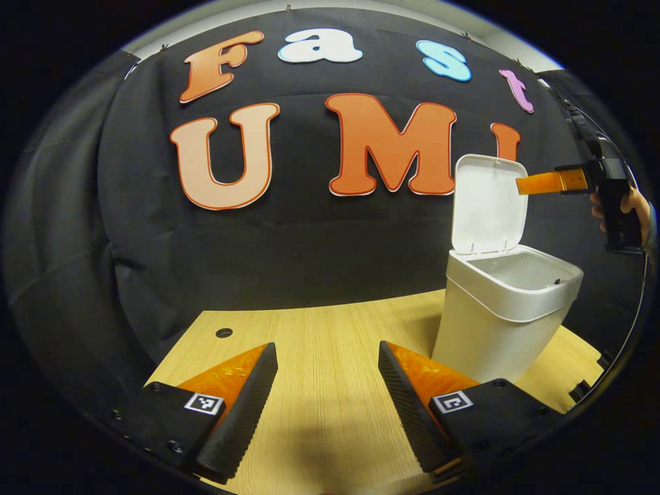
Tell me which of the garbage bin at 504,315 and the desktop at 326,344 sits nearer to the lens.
The garbage bin is closer.

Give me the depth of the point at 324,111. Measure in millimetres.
Depth: 431 mm.

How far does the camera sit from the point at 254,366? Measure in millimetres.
101 mm, roughly.

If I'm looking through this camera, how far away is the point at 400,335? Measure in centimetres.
Estimated at 53.9 cm.

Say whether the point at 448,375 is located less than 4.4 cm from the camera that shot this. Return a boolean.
False

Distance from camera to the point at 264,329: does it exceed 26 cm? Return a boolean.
True

